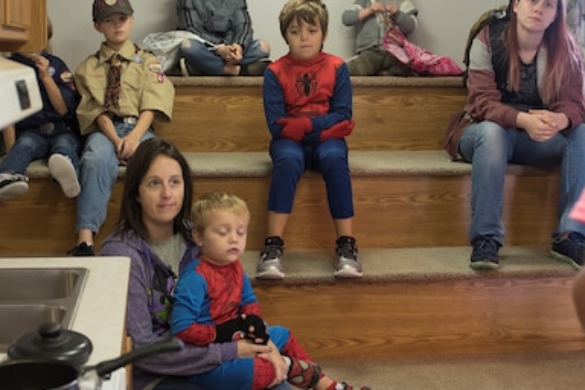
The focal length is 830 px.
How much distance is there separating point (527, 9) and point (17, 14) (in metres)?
1.93

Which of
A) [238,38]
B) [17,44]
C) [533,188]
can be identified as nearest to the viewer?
[17,44]

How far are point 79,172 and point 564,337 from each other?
174cm

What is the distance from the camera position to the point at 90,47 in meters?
4.27

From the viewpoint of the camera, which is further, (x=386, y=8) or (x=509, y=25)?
(x=386, y=8)

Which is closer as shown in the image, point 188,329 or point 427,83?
point 188,329

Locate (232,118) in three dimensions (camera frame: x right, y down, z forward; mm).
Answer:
(-250, -318, 3396)

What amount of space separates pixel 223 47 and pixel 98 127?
0.86 m

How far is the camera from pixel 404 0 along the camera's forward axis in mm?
4278

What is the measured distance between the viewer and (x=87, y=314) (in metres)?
1.62

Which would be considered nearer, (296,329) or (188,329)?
(188,329)

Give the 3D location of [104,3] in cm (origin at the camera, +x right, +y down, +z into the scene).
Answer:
(-72, -73, 312)

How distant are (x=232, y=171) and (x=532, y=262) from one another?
1.08 m

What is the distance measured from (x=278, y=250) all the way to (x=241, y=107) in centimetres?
88

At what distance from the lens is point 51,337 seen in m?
1.19

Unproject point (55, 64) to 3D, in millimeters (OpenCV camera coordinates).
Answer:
(-940, -517, 3214)

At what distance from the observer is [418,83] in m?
3.52

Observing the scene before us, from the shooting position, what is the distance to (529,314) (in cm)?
281

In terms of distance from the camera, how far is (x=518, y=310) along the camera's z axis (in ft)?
9.19

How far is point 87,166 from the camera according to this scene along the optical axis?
9.22 feet

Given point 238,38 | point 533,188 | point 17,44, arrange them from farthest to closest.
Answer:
point 238,38, point 533,188, point 17,44

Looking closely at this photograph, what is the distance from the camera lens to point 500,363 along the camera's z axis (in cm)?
270

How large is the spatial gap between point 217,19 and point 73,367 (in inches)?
122
